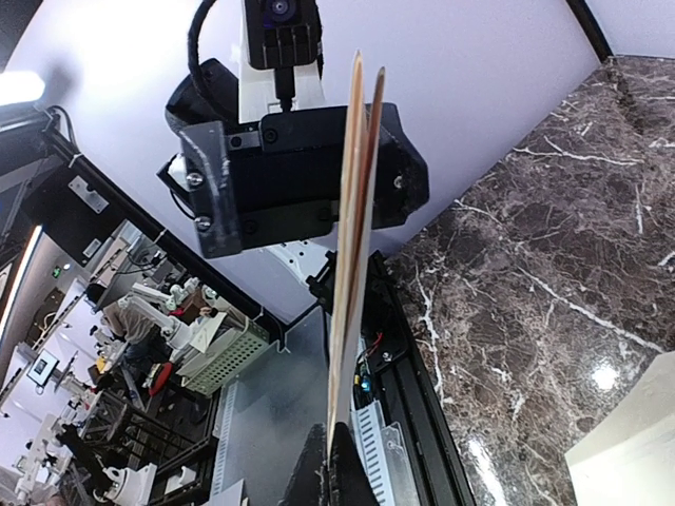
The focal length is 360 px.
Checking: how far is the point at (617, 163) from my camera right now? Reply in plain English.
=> Looking through the camera, the point at (617, 163) is about 39.3 cm away.
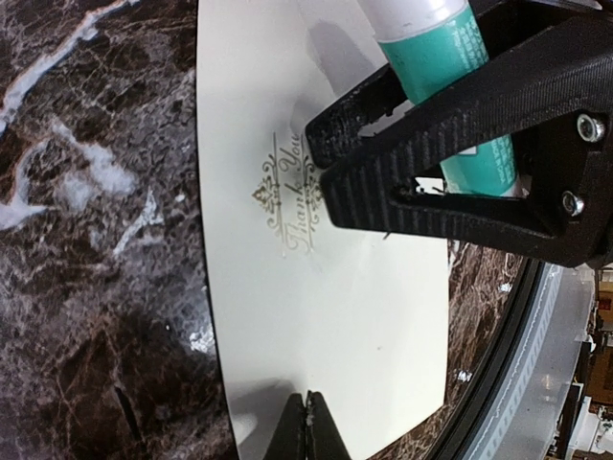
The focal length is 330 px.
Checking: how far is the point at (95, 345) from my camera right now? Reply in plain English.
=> Looking through the camera, the point at (95, 345) is about 6.6 cm away.
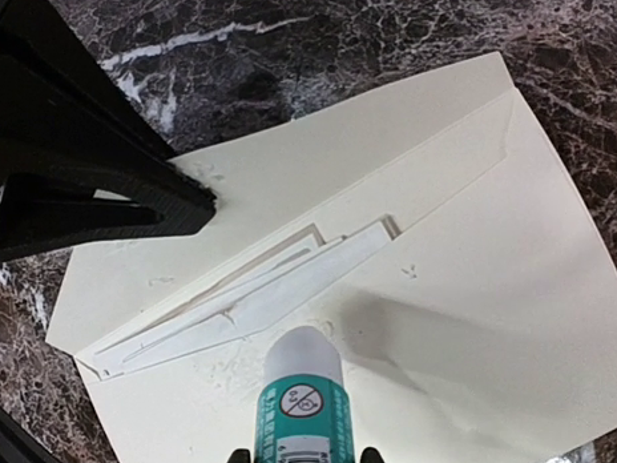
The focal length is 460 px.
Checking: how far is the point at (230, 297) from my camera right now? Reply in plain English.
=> Looking through the camera, the point at (230, 297) is about 16.2 cm away.
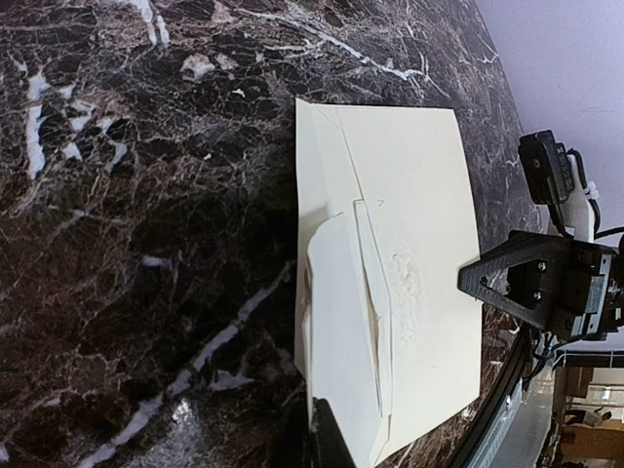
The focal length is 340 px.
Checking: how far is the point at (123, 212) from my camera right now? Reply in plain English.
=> Looking through the camera, the point at (123, 212) is about 10.4 cm away.
